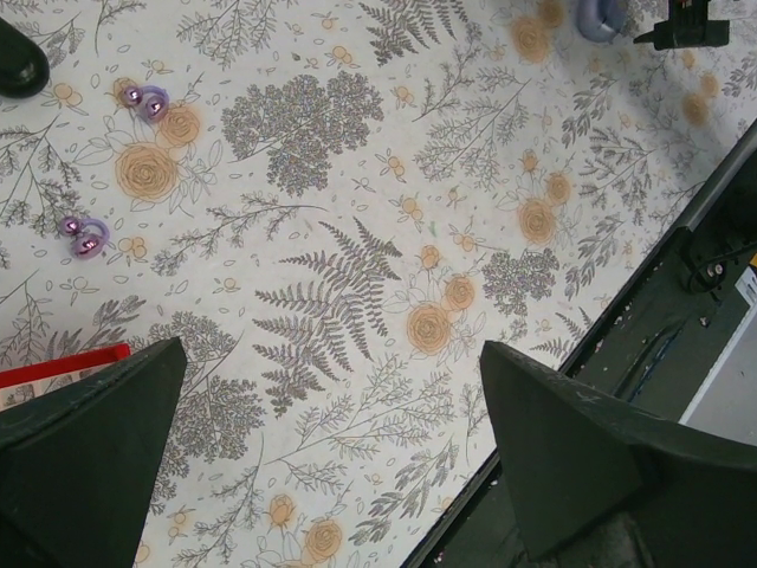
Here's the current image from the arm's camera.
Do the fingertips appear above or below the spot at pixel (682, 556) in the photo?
above
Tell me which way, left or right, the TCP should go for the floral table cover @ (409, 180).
right
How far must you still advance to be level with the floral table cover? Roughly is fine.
25 cm
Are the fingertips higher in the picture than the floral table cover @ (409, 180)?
no
